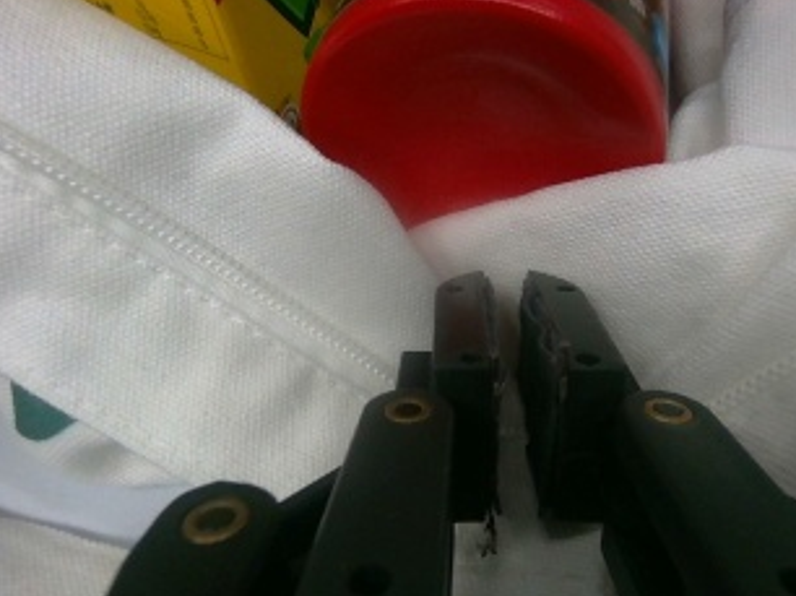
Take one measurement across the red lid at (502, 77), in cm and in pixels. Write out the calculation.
True span ≈ 5.8 cm
Endpoints: (306, 129), (633, 43)
Span in the image = √((633 - 306)² + (129 - 43)²) = 338 px
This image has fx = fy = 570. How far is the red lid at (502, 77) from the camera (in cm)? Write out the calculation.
Distance = focal length × true span / span in the image = 570 × 5.8 / 338 = 9.8 cm
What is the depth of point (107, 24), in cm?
9.3
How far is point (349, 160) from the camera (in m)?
0.110
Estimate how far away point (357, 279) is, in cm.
10.8
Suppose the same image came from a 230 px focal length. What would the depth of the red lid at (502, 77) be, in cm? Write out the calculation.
Distance = focal length × true span / span in the image = 230 × 5.8 / 338 = 3.9 cm
